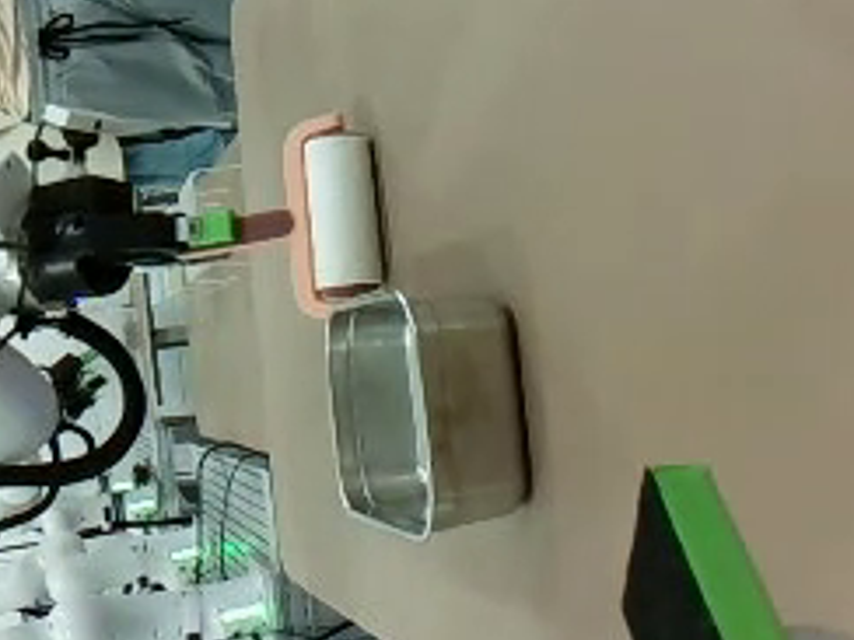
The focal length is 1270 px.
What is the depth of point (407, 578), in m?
0.814
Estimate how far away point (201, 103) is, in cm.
203.0
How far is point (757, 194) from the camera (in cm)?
41.4
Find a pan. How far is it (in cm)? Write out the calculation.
Location: (428, 407)
Opposite edges: (417, 297), (439, 530)
Size in pixels = √((439 - 417)² + (530 - 297)²) = 234 px
Physical size ≈ 11.4 cm
Distance = focal length · physical size / size in pixels = 1270 · 11.4 / 234 = 61.9 cm
